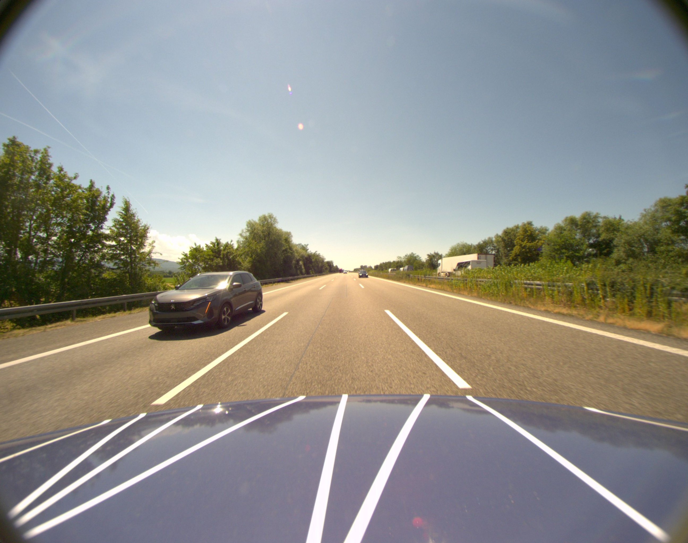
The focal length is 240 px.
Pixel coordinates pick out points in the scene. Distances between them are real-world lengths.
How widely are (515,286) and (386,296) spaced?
633cm

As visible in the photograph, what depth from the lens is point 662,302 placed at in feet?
19.8

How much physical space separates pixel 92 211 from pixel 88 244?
5.71ft

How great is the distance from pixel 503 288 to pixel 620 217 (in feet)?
116

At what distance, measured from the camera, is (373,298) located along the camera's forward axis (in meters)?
13.5

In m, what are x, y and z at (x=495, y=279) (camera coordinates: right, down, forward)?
(7.94, 0.27, 12.75)

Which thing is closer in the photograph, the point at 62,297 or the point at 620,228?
the point at 62,297

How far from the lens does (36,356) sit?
211 inches

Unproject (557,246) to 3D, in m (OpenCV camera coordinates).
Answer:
(28.16, -3.72, 32.04)

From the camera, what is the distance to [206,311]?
20.5 feet

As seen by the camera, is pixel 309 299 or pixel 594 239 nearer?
pixel 309 299

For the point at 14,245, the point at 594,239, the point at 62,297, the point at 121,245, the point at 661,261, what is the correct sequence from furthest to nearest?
the point at 594,239, the point at 661,261, the point at 121,245, the point at 62,297, the point at 14,245

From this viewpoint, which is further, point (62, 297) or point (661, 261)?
point (661, 261)

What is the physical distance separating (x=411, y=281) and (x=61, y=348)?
2445cm

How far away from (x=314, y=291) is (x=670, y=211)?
33.3 metres

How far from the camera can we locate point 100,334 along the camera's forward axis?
7210mm

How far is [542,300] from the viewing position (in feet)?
31.8

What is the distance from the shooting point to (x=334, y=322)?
25.5ft

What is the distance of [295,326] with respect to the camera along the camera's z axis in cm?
739

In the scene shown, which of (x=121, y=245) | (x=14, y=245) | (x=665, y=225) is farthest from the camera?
(x=665, y=225)

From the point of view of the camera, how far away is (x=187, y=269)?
22.6 m

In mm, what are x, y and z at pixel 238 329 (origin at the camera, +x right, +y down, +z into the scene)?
(-3161, 1648, 7168)

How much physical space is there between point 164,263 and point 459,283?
2041cm
